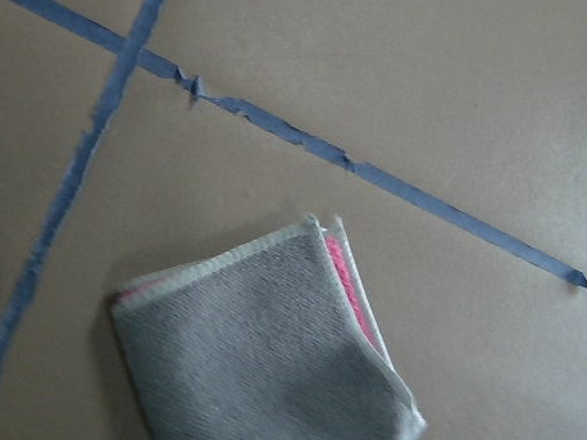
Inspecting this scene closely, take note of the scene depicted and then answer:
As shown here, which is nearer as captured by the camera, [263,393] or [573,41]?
[263,393]

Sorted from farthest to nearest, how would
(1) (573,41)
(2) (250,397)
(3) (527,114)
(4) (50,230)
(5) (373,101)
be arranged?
(1) (573,41) → (3) (527,114) → (5) (373,101) → (2) (250,397) → (4) (50,230)

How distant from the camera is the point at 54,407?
0.255m

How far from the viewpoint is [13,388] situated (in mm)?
248

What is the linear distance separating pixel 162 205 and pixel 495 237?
208 millimetres

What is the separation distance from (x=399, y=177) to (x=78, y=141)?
0.180 m

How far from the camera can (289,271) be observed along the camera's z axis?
306 millimetres

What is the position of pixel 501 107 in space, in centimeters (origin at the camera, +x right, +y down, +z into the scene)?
(13.5, -7.4, 39.3)

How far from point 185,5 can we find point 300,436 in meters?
0.226

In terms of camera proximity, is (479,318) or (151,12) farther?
(479,318)

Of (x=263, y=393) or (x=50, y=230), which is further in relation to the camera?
(x=263, y=393)

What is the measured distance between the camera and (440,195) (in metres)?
0.361

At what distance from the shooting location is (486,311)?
1.196 feet

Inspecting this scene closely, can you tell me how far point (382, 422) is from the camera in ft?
1.019

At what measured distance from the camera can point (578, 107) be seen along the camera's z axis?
0.425 meters

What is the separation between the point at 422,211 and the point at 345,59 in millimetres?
99

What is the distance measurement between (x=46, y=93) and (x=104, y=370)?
0.130 m

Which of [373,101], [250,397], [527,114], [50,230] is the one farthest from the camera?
[527,114]

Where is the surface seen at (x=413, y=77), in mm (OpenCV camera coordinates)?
(73, -87, 365)

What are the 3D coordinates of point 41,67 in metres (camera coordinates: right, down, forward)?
(-0.118, -0.071, 0.270)

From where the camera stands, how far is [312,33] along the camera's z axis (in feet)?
1.108

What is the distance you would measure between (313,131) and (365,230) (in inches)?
2.45

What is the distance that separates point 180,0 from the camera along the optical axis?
30.5cm
